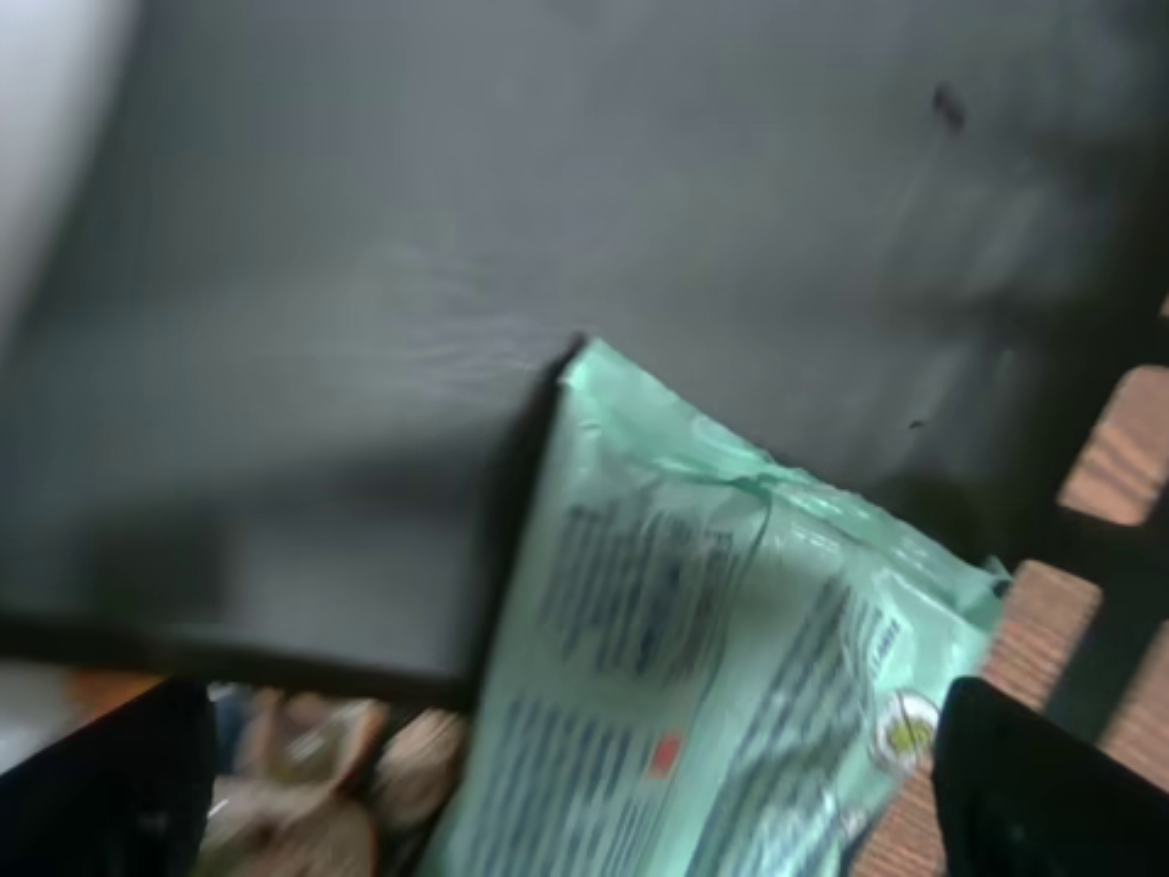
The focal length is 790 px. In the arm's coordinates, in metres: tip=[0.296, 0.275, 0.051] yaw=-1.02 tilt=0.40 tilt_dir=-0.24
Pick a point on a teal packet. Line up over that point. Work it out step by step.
Teal packet: at (744, 629)
Going straight down, the gripper lands at: (516, 644)
Gap right in the picture ≈ 0.033 m
Gap up in the picture ≈ 0.001 m
Picture right, in the arm's axes = (cos(yaw), sin(yaw)) = (cos(-1.02), sin(-1.02)) = (0.523, -0.852)
Picture up, in the arm's axes = (-sin(yaw), cos(yaw)) = (0.852, 0.523)
Move = gap right × picture right + gap up × picture up = 0.033 × (0.523, -0.852) + 0.001 × (0.852, 0.523) = (0.018, -0.028) m
New position = tip + move = (0.296, 0.275) + (0.018, -0.028) = (0.314, 0.247) m
Distance to move = √(0.018² + (-0.028)²) = 0.033 m
Lined up already (within 0.02 m)? 0.033 ≥ 0.02, so no
